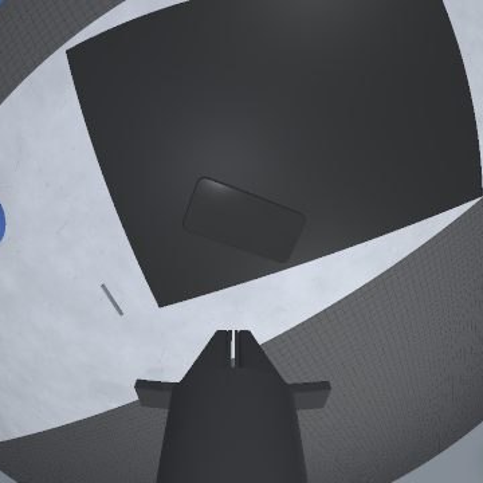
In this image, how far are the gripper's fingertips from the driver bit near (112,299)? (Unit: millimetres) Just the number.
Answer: 284
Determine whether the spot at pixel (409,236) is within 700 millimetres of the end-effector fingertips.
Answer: Yes
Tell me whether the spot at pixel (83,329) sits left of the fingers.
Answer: Yes
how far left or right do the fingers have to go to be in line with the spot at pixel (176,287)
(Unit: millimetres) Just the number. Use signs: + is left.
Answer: +81
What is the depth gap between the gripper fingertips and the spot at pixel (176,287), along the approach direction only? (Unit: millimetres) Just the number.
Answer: 202
